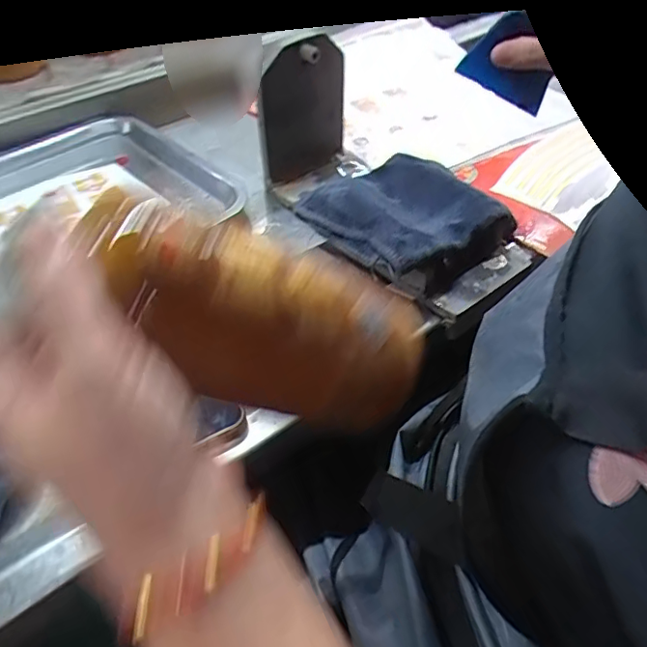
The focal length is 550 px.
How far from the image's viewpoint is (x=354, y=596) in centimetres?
36.6

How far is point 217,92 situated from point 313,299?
740 mm

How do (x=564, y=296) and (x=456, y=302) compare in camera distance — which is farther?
(x=456, y=302)

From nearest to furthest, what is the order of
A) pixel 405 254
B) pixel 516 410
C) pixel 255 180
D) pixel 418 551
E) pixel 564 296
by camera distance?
pixel 516 410
pixel 564 296
pixel 418 551
pixel 405 254
pixel 255 180

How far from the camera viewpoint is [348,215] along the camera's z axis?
0.461 meters

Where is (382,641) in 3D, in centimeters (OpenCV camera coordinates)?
(3.6, 19.2, 33.3)

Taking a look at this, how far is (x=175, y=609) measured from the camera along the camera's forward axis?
0.161 metres

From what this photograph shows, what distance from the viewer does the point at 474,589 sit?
0.302m

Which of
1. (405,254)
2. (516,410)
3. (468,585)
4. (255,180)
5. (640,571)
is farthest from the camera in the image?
(255,180)

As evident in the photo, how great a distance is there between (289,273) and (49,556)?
21.6cm

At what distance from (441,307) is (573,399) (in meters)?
0.266

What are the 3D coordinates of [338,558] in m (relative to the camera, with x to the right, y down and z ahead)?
(0.011, 0.169, 0.398)

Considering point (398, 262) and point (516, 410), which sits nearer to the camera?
point (516, 410)

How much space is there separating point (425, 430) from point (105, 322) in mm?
286

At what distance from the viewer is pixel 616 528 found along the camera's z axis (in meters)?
0.153

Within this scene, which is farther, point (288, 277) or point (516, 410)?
point (288, 277)

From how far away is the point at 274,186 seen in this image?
56.2 centimetres

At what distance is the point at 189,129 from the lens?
2.107ft

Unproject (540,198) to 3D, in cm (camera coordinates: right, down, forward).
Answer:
(22.3, -12.9, 56.9)

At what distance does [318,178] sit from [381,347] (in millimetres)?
361

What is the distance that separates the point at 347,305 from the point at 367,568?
9.15 inches

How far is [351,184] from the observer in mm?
492

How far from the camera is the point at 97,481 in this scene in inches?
6.52
